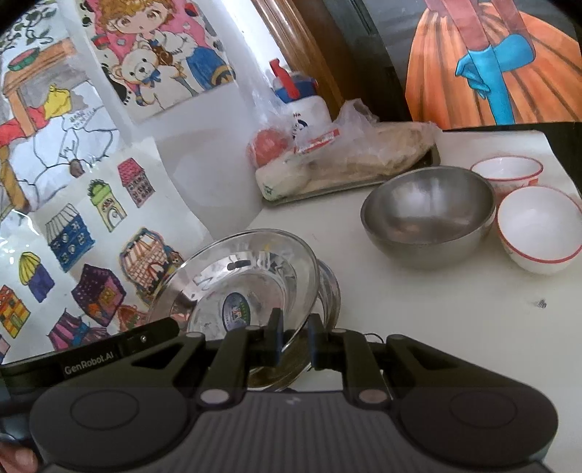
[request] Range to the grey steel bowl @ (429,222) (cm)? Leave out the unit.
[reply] 23.4
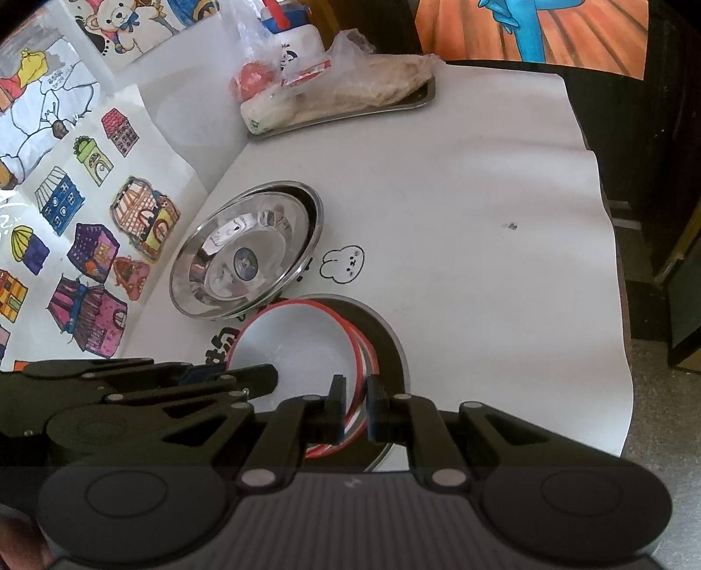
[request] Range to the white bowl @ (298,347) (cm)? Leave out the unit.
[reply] 18.1
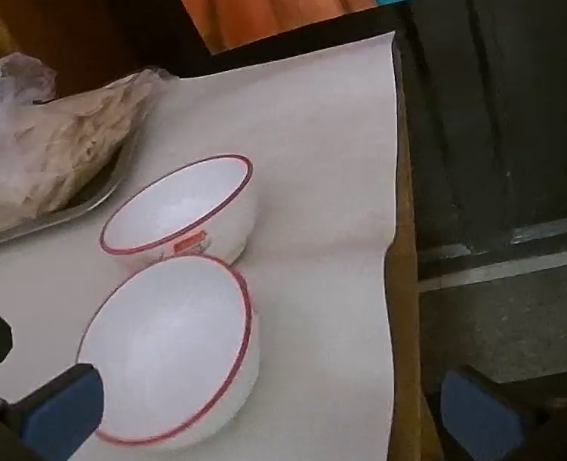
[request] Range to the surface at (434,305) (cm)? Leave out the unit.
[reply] 101.0
